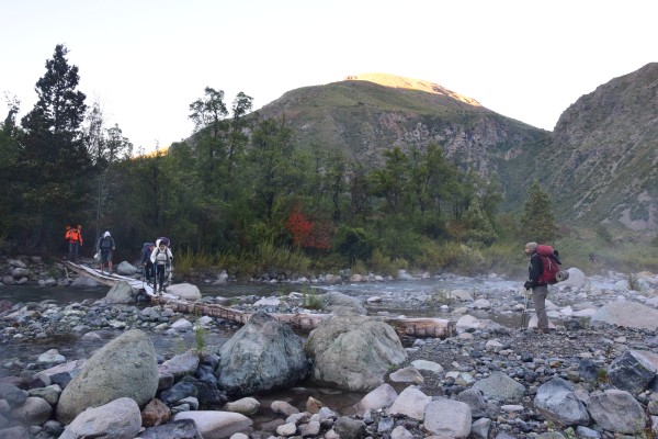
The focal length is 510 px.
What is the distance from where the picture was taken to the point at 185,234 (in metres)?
25.3

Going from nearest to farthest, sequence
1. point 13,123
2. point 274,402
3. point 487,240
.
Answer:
point 274,402
point 13,123
point 487,240

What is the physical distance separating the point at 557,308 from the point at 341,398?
985 cm

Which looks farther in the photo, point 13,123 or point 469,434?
point 13,123

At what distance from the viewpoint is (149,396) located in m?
5.86

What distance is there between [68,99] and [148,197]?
6.52 meters

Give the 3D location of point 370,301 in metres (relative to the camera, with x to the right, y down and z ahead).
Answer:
(1.39, 2.76, 17.14)

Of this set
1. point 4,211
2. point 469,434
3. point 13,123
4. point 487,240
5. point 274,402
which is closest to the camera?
point 469,434

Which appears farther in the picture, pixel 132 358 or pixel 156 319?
pixel 156 319

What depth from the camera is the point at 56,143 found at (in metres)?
24.4

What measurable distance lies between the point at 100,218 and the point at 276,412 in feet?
71.2

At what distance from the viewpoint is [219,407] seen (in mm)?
6355

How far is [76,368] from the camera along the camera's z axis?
6.92 meters

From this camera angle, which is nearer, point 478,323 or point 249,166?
point 478,323

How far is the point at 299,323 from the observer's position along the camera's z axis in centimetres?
1081

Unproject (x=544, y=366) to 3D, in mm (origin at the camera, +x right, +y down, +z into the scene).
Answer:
(3039, 2065, 7160)

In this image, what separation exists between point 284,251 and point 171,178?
6.66 metres

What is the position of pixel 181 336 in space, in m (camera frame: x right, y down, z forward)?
(-3.00, 2.38, 10.33)

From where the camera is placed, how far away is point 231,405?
622 centimetres

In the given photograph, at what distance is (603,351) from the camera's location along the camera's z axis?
26.1 feet

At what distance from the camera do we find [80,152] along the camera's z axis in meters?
24.8

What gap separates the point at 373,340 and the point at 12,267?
1977cm

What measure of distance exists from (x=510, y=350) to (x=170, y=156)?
21.1 m
